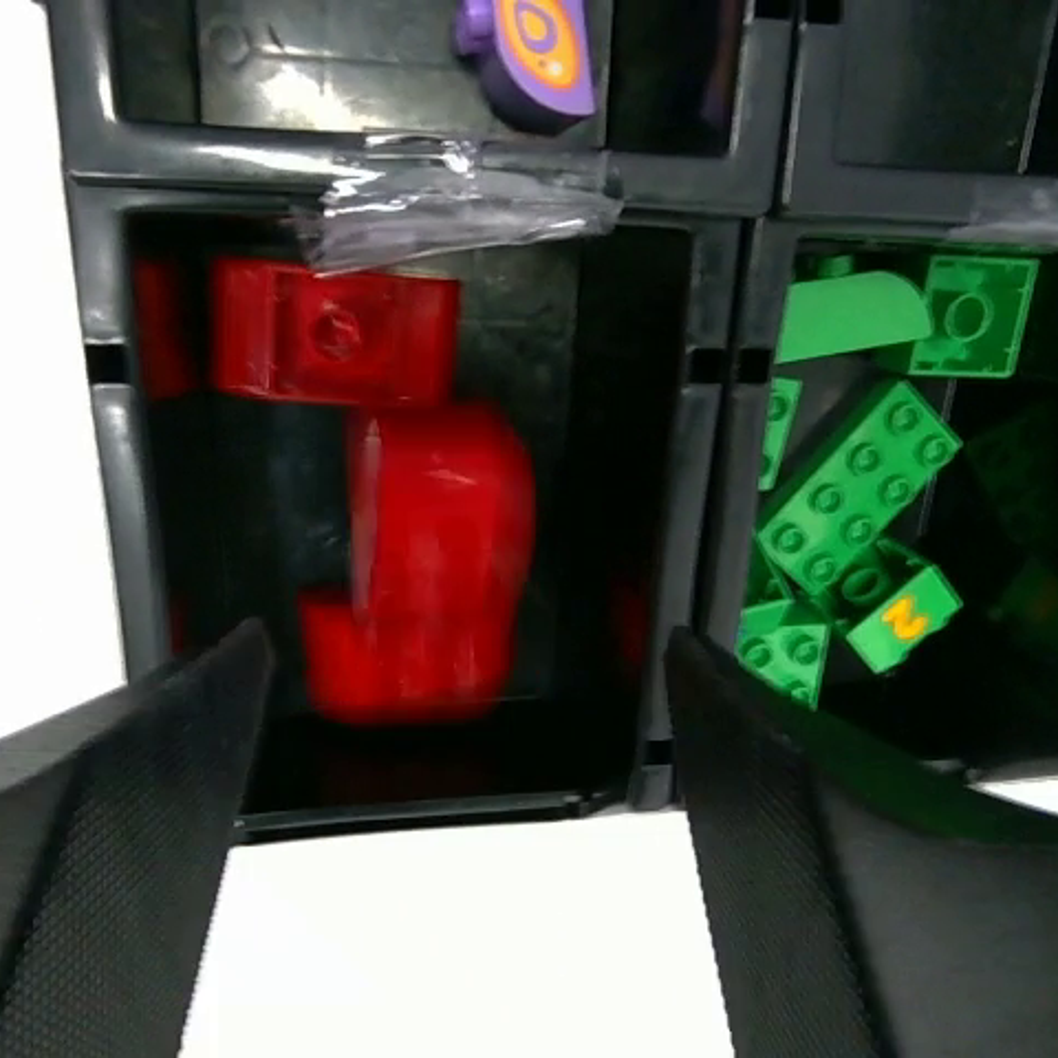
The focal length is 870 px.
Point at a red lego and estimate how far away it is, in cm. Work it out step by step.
Pixel: (303, 336)
Edges: (214, 325), (456, 345)
Size in the image = √((456 - 214)² + (345 - 325)²) = 243 px
Actual size ≈ 5.5 cm
Depth = focal length · actual size / size in the image = 870 · 5.5 / 243 = 19.7 cm
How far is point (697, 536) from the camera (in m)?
0.181
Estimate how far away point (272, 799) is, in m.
0.234
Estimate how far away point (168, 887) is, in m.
0.108
